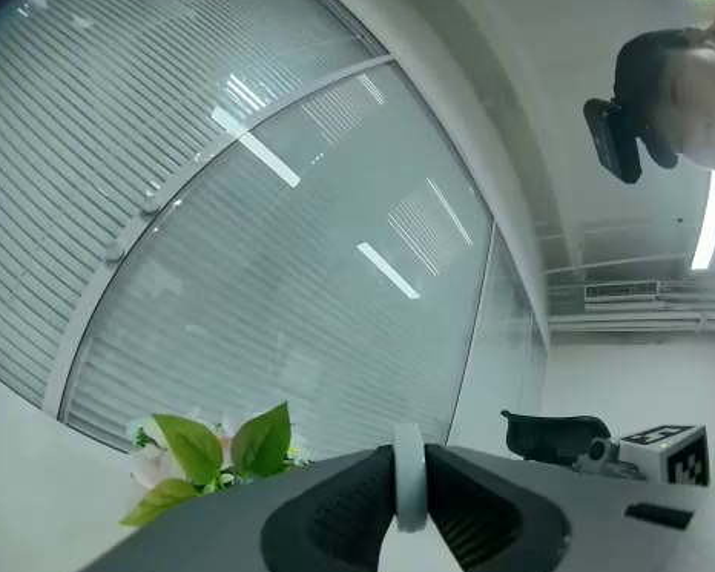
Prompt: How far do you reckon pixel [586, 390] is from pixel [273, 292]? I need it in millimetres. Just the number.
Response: 3439

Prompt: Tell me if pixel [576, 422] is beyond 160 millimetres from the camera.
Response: Yes

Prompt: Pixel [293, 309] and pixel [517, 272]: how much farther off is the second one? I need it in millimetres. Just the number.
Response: 1086

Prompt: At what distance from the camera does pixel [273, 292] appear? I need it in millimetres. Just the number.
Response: 488

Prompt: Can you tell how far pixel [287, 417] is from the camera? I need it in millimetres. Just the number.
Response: 190

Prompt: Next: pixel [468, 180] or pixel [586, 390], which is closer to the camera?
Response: pixel [468, 180]

